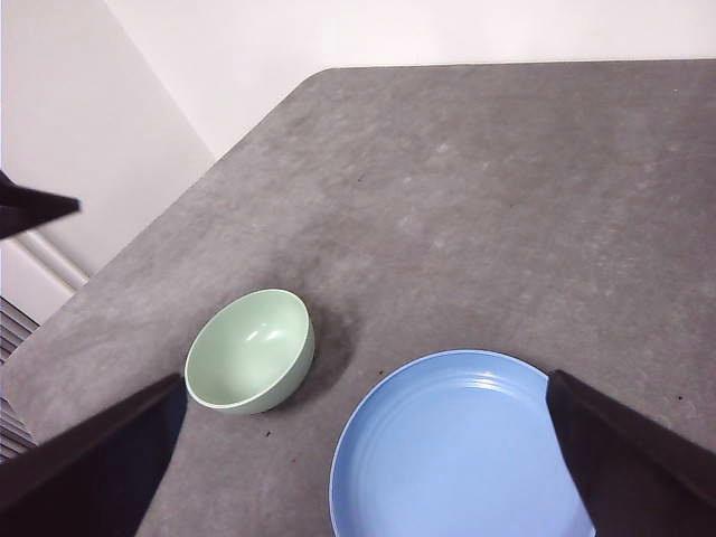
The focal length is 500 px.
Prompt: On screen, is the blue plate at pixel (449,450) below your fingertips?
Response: yes

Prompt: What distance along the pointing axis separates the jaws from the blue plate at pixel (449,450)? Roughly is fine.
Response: around 21 cm

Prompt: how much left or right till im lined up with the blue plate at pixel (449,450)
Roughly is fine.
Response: 6 cm to the right

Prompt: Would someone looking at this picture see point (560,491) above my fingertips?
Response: no

